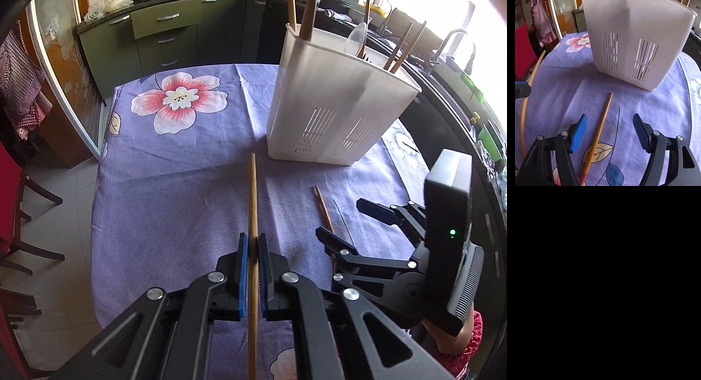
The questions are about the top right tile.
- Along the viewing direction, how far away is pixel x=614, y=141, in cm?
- around 11.6 centimeters
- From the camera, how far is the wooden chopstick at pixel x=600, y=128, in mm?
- around 125 millimeters
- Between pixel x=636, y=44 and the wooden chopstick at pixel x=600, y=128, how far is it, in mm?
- around 127 millimeters
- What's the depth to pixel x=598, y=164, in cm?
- around 9.7 centimeters
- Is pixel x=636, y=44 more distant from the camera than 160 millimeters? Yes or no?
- no
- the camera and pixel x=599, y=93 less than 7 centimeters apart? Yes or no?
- no
